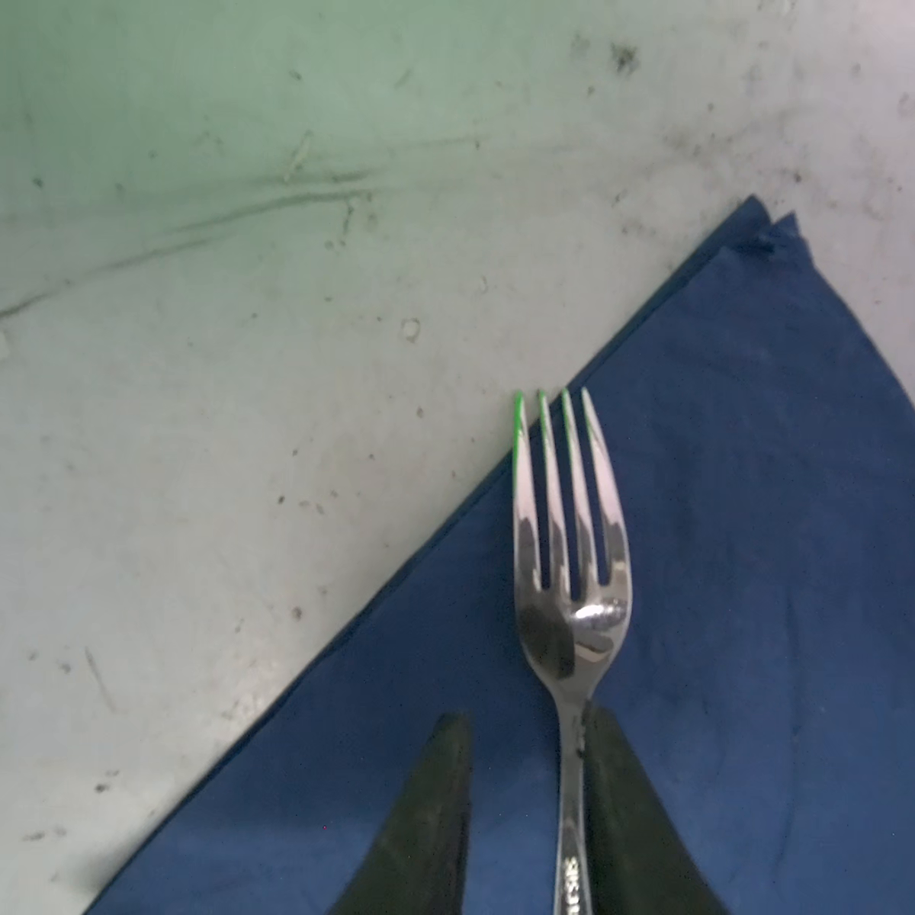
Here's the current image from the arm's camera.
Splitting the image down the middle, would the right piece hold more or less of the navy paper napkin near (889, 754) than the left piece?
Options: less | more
more
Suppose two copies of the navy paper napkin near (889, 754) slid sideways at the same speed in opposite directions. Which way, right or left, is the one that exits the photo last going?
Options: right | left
left
